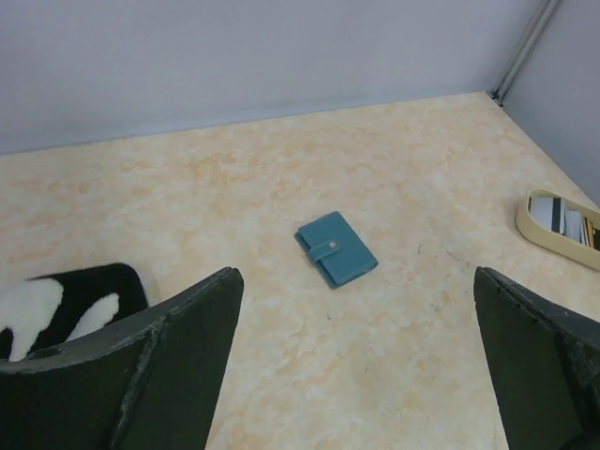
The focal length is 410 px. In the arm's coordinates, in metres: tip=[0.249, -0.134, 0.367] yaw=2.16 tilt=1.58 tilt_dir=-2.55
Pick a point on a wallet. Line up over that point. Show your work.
Wallet: pixel (339, 255)
Spot straight below the gripper: below the image
Offset right in the image ≈ 0.045 m
Offset up in the image ≈ 0.253 m
Image right, in the arm's axes = (cos(yaw), sin(yaw)) = (cos(2.16), sin(2.16)) = (-0.556, 0.831)
Image up, in the arm's axes = (-sin(yaw), cos(yaw)) = (-0.831, -0.556)
Move = offset right × image right + offset up × image up = 0.045 × (-0.556, 0.831) + 0.253 × (-0.831, -0.556) = (-0.235, -0.103) m
Goal = tip + move = (0.249, -0.134) + (-0.235, -0.103) = (0.014, -0.237) m
Length of the move = √((-0.235)² + (-0.103)²) = 0.257 m
Lined up to begin with (within 0.02 m)? 0.257 ≥ 0.02, so no
